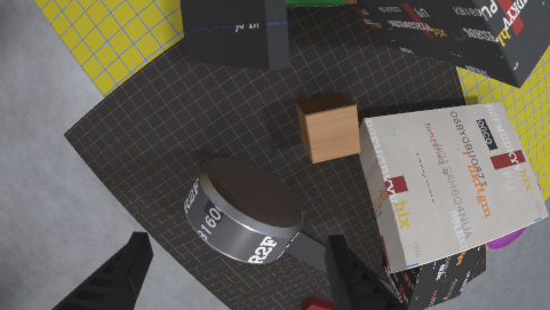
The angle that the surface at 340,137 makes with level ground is 0 degrees.
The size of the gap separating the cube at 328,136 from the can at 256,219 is 34 mm.
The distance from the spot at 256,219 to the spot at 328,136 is 76 mm.
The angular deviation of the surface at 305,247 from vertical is 90 degrees.
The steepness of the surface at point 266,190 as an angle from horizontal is 90 degrees.
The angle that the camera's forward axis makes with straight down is 26 degrees.
